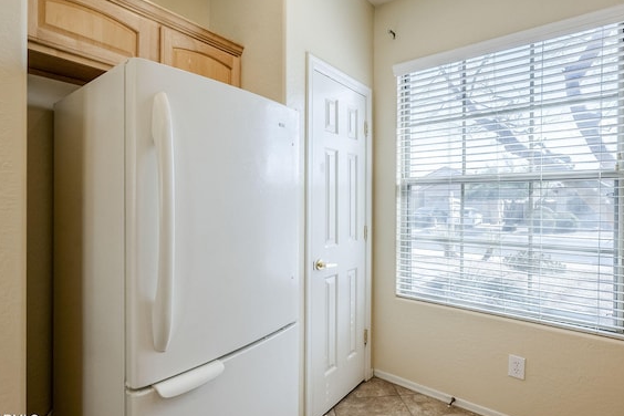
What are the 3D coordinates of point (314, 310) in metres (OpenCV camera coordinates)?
(0.02, 0.60, 1.96)

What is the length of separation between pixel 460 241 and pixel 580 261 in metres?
0.61

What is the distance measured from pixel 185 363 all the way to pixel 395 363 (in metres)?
1.85

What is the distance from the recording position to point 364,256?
2445 millimetres

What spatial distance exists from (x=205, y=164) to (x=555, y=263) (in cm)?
191

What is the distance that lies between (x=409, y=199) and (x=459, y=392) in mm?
1281

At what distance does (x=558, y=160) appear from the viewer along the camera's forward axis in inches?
71.8

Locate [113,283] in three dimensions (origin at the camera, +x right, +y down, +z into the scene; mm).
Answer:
(-589, 225, 998)

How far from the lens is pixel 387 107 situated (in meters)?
2.44

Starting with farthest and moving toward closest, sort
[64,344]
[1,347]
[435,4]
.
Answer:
[435,4] > [64,344] > [1,347]

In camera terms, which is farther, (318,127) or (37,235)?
(318,127)

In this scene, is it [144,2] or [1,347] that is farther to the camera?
[144,2]

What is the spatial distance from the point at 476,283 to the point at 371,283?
72cm

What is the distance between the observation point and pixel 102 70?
53.6 inches

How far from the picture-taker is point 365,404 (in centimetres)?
217

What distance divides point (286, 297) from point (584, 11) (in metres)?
2.09

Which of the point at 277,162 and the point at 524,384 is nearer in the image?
the point at 277,162

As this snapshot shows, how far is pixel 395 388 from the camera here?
235 cm

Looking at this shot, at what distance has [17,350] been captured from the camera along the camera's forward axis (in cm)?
95

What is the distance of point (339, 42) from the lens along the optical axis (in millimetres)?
2135

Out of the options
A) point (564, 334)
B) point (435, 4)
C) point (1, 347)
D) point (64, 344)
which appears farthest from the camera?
point (435, 4)

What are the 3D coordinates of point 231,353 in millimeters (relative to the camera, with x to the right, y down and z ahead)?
(-273, 494, 1144)

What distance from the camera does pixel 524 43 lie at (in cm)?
190
